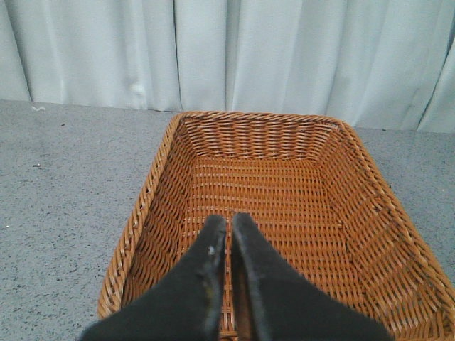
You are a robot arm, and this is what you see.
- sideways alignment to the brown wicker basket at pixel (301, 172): Right 10.3 centimeters
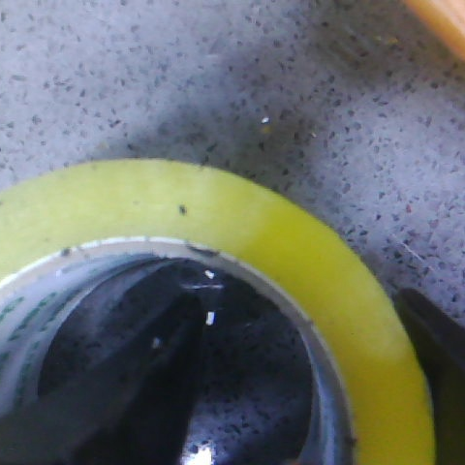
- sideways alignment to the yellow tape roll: Left 3.6 centimeters
